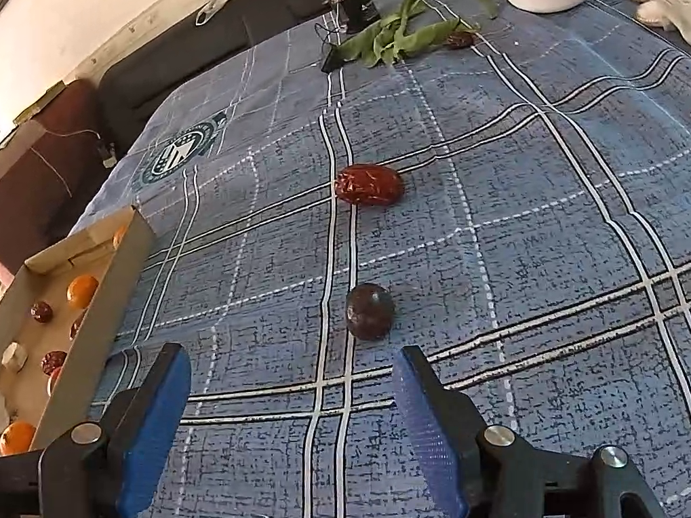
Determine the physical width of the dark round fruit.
around 2.3 centimetres
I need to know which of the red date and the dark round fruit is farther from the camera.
the red date
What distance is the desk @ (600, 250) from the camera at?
around 15.1 centimetres
